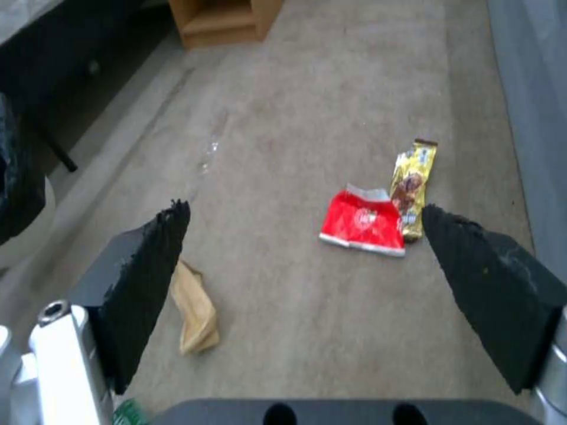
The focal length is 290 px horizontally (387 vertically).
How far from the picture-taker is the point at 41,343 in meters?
0.06

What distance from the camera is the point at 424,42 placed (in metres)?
0.93

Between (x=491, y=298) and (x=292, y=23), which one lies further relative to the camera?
(x=292, y=23)

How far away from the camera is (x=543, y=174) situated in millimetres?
448

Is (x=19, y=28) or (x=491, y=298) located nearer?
(x=491, y=298)

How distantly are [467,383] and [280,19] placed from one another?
4.080ft

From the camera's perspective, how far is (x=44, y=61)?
887 mm

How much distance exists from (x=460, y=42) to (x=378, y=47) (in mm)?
248

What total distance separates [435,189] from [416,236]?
4.73 inches

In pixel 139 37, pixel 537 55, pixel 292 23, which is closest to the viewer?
pixel 537 55

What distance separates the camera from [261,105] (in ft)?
3.11

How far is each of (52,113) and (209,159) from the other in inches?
35.78

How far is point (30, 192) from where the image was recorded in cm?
51.4

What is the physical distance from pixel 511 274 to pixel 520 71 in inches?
25.76

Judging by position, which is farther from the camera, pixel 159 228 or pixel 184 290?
pixel 184 290

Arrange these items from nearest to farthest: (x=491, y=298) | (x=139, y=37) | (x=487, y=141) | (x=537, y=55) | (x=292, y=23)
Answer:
1. (x=491, y=298)
2. (x=537, y=55)
3. (x=487, y=141)
4. (x=292, y=23)
5. (x=139, y=37)

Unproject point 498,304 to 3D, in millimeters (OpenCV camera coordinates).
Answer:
(62, 20, 83)

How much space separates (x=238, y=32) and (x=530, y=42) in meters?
1.02

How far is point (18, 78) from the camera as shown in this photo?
0.83m

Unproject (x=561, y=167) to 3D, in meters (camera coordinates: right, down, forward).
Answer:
(0.369, -0.046, 0.381)

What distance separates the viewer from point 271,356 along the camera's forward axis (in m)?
0.51

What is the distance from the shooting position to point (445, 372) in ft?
1.44

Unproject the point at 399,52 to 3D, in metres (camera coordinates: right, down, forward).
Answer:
(0.378, -0.396, 0.935)
